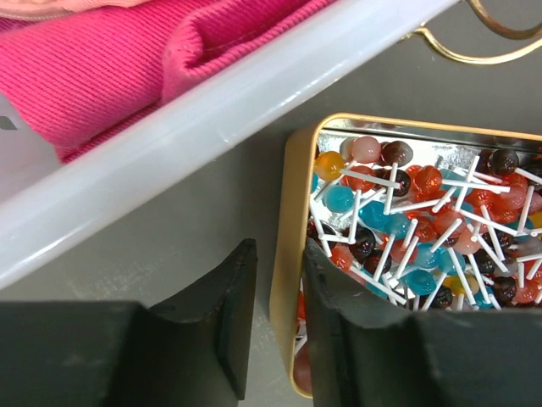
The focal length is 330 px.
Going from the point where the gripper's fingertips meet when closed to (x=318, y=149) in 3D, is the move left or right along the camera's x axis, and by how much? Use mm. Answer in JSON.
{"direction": "right", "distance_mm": 21}

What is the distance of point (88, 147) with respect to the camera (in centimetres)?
10.6

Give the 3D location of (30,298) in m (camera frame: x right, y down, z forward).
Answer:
(-0.121, 0.046, 0.161)

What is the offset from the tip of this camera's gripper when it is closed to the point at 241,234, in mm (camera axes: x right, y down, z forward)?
(-19, -3, 27)

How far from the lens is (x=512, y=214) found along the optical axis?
0.18 m

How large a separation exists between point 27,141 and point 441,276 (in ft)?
0.66

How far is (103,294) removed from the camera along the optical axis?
0.546ft

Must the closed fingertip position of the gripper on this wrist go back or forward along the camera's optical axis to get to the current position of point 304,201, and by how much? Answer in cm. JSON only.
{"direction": "back", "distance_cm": 2.4}

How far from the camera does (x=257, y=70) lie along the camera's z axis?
0.227ft

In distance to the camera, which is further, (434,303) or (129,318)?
(434,303)

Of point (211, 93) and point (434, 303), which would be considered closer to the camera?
point (211, 93)

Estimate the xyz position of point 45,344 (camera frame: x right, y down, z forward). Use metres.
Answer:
(-0.022, 0.014, 0.031)

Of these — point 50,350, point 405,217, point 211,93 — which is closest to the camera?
point 50,350

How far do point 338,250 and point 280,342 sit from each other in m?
0.05

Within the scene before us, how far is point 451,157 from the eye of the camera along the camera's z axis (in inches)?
7.07

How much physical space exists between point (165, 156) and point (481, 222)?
159mm

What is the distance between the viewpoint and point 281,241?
16.2 cm

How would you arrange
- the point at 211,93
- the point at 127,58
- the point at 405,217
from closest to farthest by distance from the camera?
the point at 211,93 → the point at 127,58 → the point at 405,217

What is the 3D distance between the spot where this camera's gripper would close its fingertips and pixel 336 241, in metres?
0.03

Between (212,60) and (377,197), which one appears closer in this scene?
(212,60)

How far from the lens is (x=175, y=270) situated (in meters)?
0.17

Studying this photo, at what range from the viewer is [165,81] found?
0.289ft

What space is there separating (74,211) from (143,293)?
0.382ft

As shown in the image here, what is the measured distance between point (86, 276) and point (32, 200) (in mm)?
115

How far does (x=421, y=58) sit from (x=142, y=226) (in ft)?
0.58

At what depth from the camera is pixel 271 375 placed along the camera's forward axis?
7.27 inches

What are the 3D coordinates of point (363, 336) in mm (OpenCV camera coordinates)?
(12, 18, 44)
